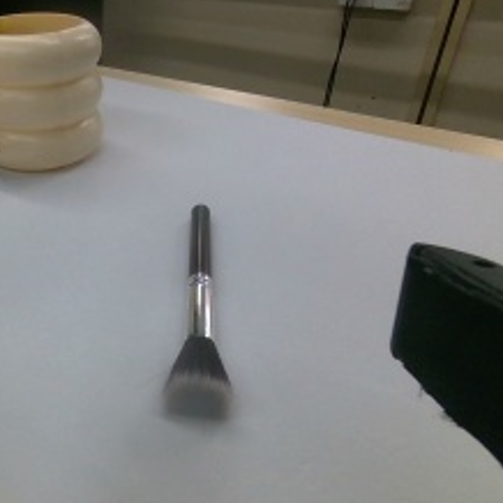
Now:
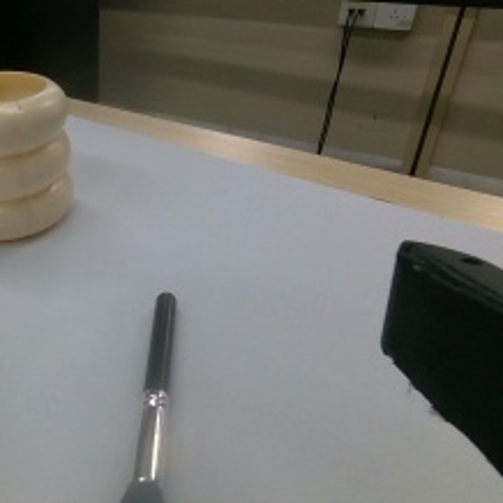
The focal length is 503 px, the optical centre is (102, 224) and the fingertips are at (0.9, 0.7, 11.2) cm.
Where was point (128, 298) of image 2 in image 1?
[163, 213]
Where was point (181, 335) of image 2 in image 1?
[216, 242]
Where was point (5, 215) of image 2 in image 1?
[42, 144]
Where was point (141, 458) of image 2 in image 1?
[195, 313]
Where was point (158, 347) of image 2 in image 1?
[198, 242]
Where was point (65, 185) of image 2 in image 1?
[96, 123]
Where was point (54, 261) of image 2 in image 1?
[87, 187]
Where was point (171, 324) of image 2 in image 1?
[208, 228]
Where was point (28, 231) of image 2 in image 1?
[63, 161]
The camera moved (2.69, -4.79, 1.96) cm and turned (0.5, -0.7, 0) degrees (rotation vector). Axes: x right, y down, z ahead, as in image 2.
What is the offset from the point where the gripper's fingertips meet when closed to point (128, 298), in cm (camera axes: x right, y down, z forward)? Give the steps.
Same point in image 1: (163, 213)
Lens distortion: small
Corrected for the turn = (163, 213) rotated by (-0.5, 0.7, 0) degrees = (169, 217)
Shift in y = 217 − 298 = -81 px
Pixels from centre = 217 − 224 = -7 px
Depth = (focal length × move down − pixels from centre × move ahead) ÷ shift = (503 × (-4.79) − (-7) × 1.96) ÷ (-81) = (-2409.37 − (-13.72)) ÷ (-81) = -2395.65 ÷ (-81) = 29.6 cm
Right of the camera = (x − centre x) × depth ÷ focal length = (128 − 102) × 29.6 ÷ 503 = 1.5 cm
Down from the camera = (y − centre y) × depth ÷ focal length = (298 − 224) × 29.6 ÷ 503 = 4.4 cm
From the fingertips = (right, down, depth) − fingertips = (1.5, 4.4, 29.6) − (0.9, 0.7, 11.2) = (0.6, 3.7, 18.4) cm
Between the fingers? no
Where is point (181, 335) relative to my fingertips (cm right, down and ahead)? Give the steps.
Same point in image 1: (216, 242)
Lens distortion: small
Corrected for the turn = (216, 242) rotated by (-0.5, 0.7, 0) degrees = (223, 246)
Shift in y = 246 − 335 = -89 px
Pixels from centre = 246 − 224 = 22 px
Depth = (focal length × move down − pixels from centre × move ahead) ÷ shift = (503 × (-4.79) − 22 × 1.96) ÷ (-89) = (-2409.37 − 43.12) ÷ (-89) = -2452.49 ÷ (-89) = 27.6 cm
Right of the camera = (x − centre x) × depth ÷ focal length = (181 − 102) × 27.6 ÷ 503 = 4.3 cm
Down from the camera = (y − centre y) × depth ÷ focal length = (335 − 224) × 27.6 ÷ 503 = 6.1 cm
From the fingertips = (right, down, depth) − fingertips = (4.3, 6.1, 27.6) − (0.9, 0.7, 11.2) = (3.4, 5.4, 16.4) cm
Between the fingers? no
